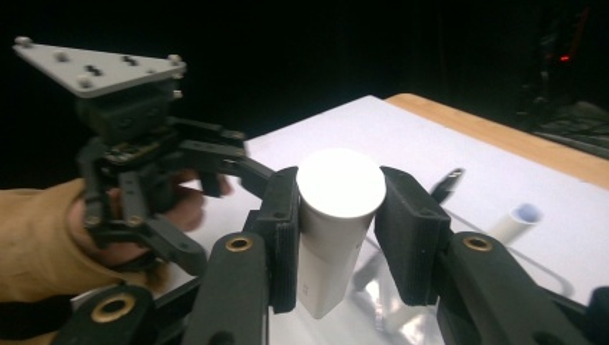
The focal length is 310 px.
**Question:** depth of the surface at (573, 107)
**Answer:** 1814 mm

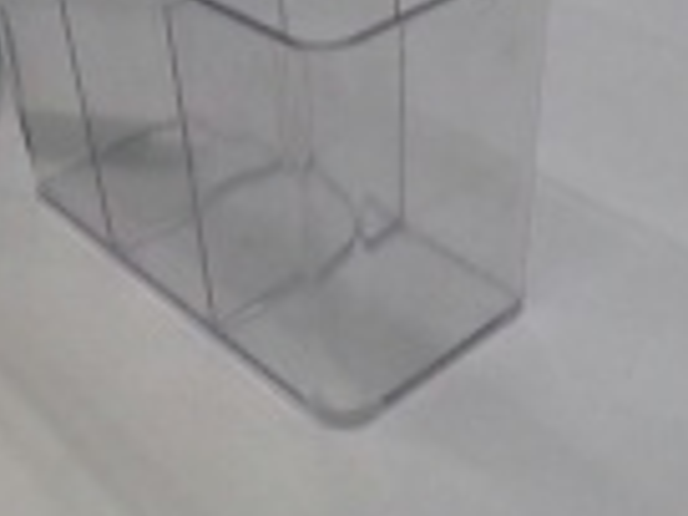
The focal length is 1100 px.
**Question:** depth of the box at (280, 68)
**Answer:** 178 mm

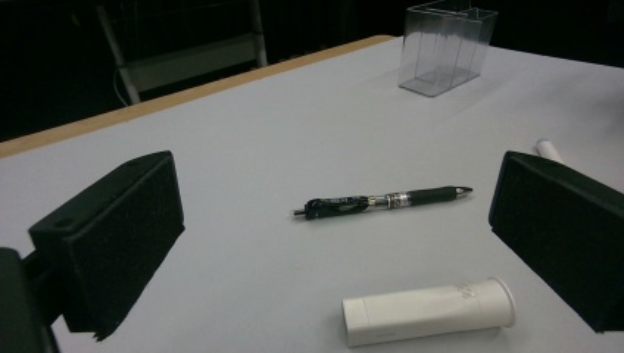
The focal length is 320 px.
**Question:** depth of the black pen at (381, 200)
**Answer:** 256 mm

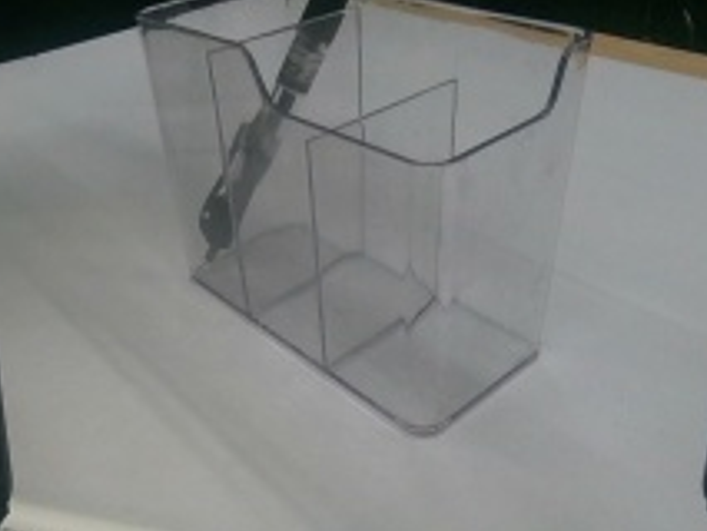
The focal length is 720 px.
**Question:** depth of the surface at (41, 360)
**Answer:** 243 mm

